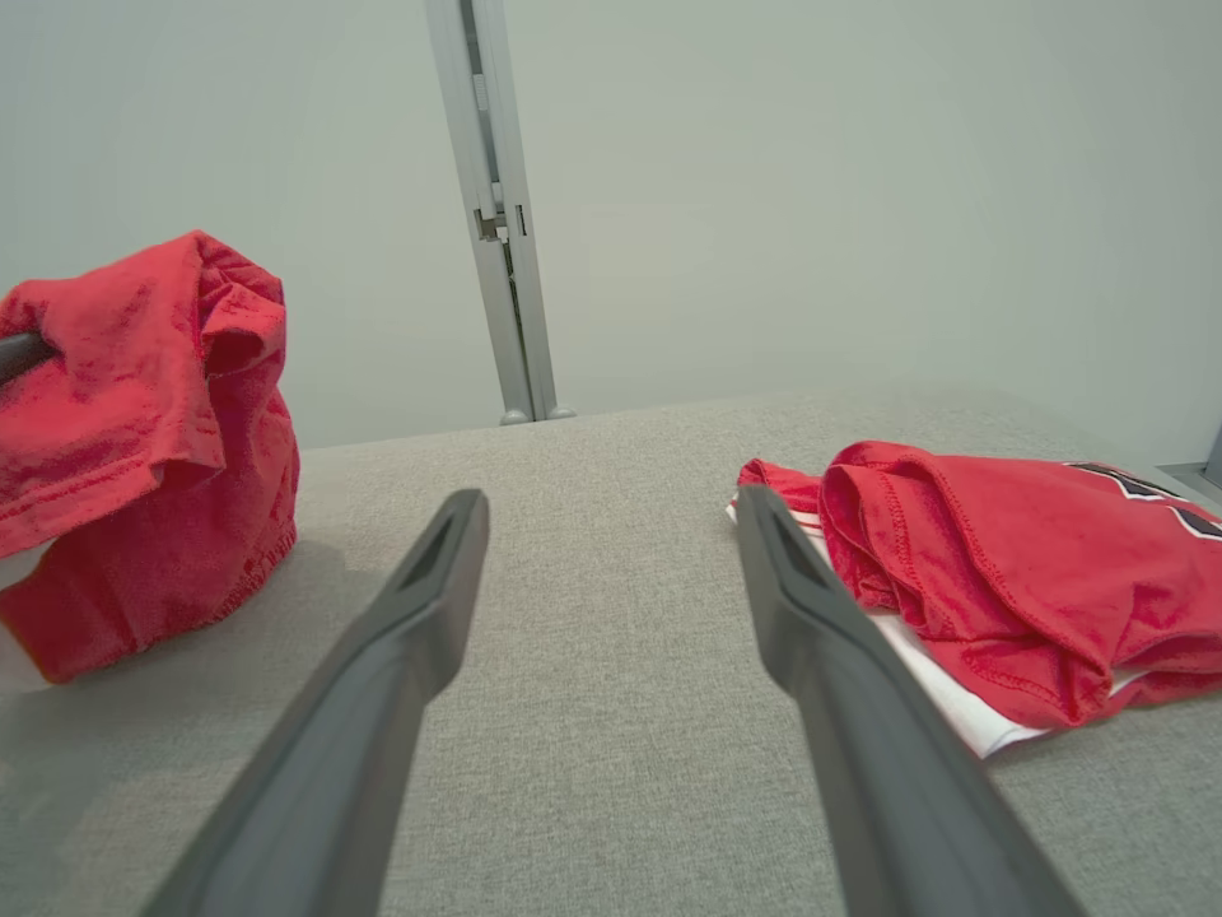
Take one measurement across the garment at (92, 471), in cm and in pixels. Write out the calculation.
Actual size ~ 16.2 cm
Edge pixels: (36, 281), (146, 649)
Apparent size = sqrt((146 - 36)**2 + (649 - 281)**2) = 384 px
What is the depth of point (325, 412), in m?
0.866
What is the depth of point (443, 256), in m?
0.775
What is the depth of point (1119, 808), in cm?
20.6
